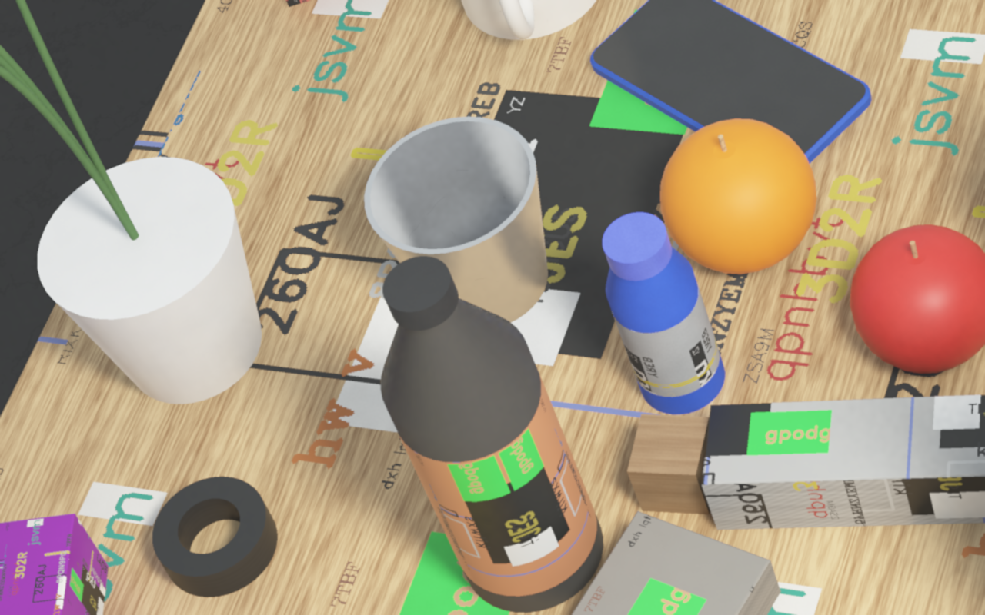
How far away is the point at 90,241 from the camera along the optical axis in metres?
1.503

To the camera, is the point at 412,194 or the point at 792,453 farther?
the point at 412,194

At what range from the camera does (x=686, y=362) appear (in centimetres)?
143.3

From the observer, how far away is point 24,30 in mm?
3042

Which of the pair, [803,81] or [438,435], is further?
[803,81]

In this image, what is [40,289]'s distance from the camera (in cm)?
281.6

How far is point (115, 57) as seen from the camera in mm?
2985

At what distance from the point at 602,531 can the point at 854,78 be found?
0.948ft

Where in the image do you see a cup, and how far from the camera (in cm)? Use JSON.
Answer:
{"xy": [461, 205], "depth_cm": 154.4}

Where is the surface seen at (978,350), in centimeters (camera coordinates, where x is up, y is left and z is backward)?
(-2.0, -22.8, -141.6)

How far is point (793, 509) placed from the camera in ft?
4.568

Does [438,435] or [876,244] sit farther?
[876,244]

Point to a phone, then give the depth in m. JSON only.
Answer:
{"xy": [729, 72], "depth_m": 1.581}

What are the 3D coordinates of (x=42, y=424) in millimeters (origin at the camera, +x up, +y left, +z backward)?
(-61, 232, -1561)

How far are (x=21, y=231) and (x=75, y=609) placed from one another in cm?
146.7

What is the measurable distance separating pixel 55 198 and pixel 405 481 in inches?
57.73

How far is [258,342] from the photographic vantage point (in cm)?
155.4

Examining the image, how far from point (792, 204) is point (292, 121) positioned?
1.054ft

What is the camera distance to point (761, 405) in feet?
4.607
